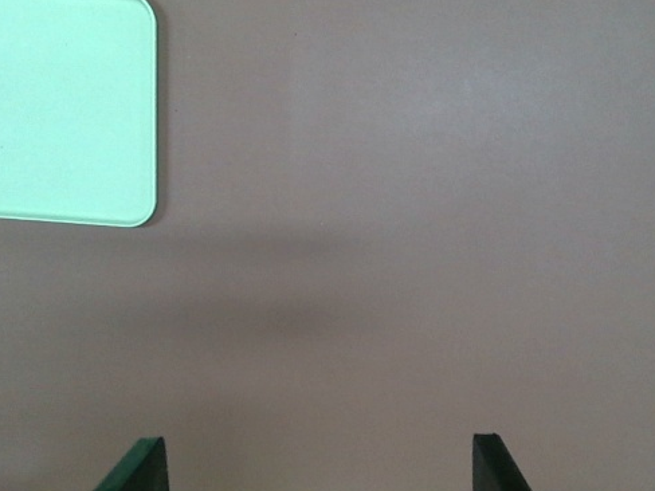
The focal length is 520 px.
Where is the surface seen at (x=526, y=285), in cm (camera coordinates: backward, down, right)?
(-60.5, 4.7, 23.7)

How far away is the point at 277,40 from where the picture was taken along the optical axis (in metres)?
0.589

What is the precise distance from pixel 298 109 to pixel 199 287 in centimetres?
24.6

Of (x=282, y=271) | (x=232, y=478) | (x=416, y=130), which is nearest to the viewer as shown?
(x=416, y=130)

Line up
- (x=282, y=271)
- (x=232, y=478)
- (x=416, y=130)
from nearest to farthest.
(x=416, y=130) < (x=282, y=271) < (x=232, y=478)

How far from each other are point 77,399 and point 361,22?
58.7 cm

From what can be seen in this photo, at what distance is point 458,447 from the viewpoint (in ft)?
2.121

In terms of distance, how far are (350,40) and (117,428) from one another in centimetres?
56.7

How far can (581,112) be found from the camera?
567 mm

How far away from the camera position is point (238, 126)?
60.9 centimetres

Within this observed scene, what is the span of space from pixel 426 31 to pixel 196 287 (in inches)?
15.81

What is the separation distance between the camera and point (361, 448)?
66.0 centimetres

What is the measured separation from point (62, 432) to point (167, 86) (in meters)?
0.470

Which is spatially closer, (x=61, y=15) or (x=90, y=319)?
(x=61, y=15)

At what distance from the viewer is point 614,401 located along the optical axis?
2.024 feet

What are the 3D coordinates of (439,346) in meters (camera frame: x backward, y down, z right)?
(-0.628, 0.124, 0.138)

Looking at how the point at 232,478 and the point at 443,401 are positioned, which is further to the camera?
the point at 232,478

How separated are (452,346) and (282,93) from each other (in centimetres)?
36.2

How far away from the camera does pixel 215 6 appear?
1.934ft

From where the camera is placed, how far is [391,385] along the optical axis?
2.105ft

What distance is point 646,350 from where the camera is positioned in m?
0.603

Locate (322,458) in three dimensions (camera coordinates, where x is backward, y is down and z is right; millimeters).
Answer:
(-667, 275, -6)

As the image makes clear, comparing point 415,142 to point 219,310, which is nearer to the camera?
point 415,142
